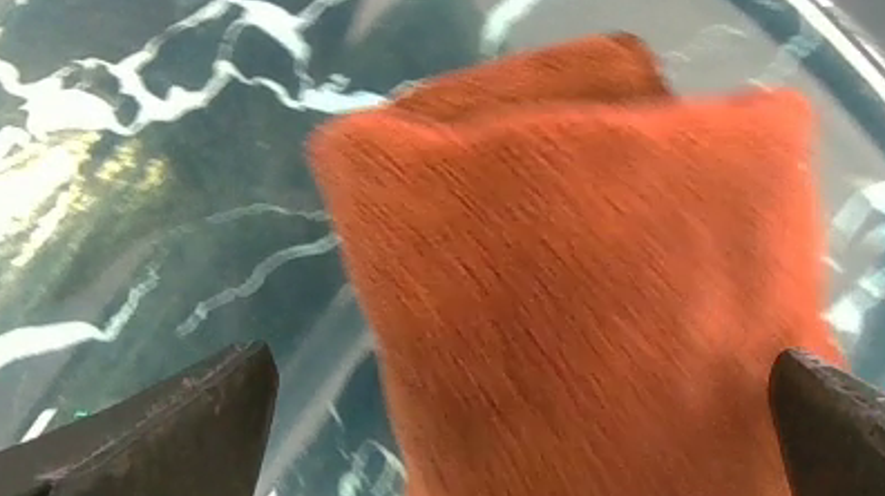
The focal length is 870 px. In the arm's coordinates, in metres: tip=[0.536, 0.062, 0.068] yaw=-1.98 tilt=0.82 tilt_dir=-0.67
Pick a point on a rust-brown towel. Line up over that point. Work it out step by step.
Rust-brown towel: at (582, 251)
Going straight down, the gripper lands at: (521, 378)
Error right in the image ~ 0.007 m
Error up in the image ~ 0.022 m
Image right, in the arm's axes = (cos(yaw), sin(yaw)) = (cos(-1.98), sin(-1.98)) = (-0.398, -0.917)
Image up, in the arm's axes = (-sin(yaw), cos(yaw)) = (0.917, -0.398)
Move = error right * image right + error up * image up = 0.007 * (-0.398, -0.917) + 0.022 * (0.917, -0.398) = (0.017, -0.015) m
New position = tip + move = (0.536, 0.062) + (0.017, -0.015) = (0.553, 0.047) m
Length of the move = sqrt(0.017**2 + (-0.015)**2) = 0.023 m
Lined up already (within 0.02 m)? 0.023 >= 0.02, so no
